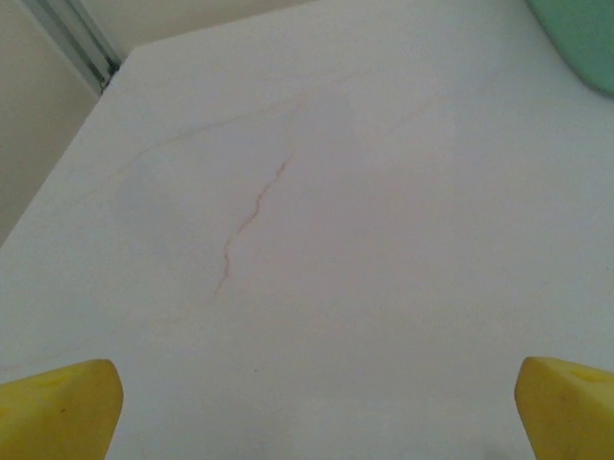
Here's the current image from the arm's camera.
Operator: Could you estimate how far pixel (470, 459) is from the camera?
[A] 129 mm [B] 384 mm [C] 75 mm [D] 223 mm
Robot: [A]
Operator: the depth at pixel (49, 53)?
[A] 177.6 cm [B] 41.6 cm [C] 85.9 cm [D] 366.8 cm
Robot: [B]
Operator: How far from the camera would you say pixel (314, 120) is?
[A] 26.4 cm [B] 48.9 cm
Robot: [A]
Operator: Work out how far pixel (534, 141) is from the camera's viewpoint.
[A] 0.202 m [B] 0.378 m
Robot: [A]
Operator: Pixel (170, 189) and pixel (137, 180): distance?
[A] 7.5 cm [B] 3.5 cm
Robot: [B]
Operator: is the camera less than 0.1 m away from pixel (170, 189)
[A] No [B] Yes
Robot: [A]
